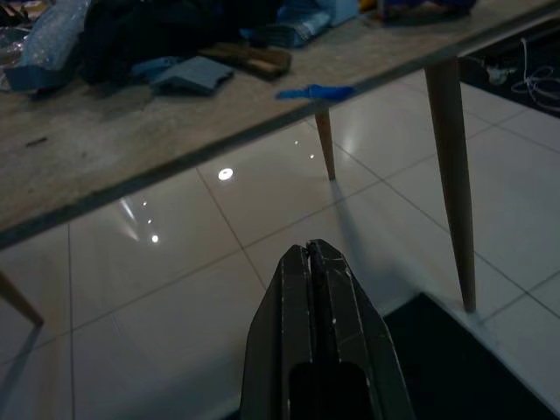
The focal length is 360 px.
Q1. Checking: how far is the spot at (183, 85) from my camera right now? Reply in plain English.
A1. I'd estimate 34.9 centimeters.

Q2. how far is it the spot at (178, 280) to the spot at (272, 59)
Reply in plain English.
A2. It's about 85.6 centimeters.

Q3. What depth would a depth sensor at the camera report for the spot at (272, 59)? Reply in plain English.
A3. 35.5 centimeters, roughly.

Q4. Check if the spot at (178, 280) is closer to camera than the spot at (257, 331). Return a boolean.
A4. false

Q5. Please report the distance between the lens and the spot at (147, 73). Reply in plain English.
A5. I'd estimate 38.7 centimeters.

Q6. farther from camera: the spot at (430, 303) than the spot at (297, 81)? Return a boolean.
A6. true

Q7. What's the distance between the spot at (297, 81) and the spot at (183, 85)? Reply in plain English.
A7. approx 11.5 centimeters

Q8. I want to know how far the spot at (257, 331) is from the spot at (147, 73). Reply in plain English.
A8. Around 38.3 centimeters.

